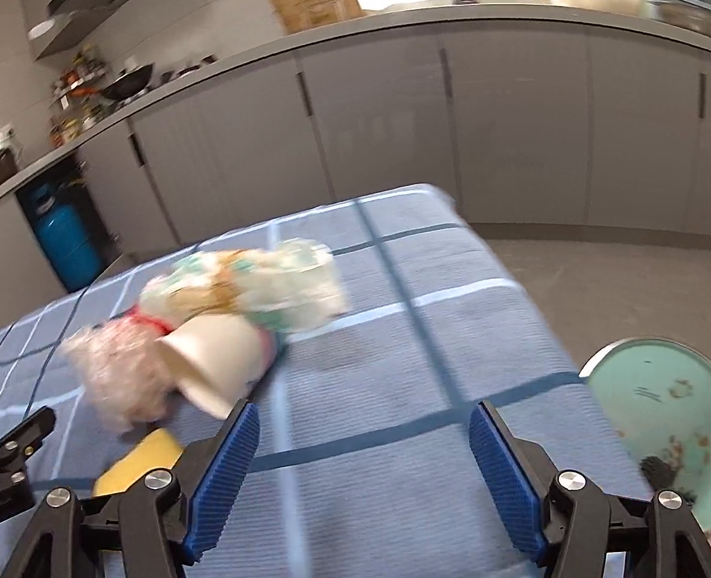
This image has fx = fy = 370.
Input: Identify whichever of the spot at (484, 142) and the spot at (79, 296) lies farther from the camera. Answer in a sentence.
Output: Looking at the spot at (484, 142) and the spot at (79, 296), the one further back is the spot at (484, 142).
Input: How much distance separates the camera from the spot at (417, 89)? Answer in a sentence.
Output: Measured from the camera, the spot at (417, 89) is 955 mm away.
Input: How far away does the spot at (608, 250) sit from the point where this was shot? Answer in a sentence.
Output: Relative to the camera, the spot at (608, 250) sits at a depth of 1033 mm.
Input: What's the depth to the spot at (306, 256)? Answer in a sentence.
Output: The spot at (306, 256) has a depth from the camera of 211 mm.
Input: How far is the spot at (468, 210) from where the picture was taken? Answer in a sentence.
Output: The camera is separated from the spot at (468, 210) by 1159 mm.
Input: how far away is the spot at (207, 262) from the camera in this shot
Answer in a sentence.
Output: Looking through the camera, the spot at (207, 262) is about 245 mm away.
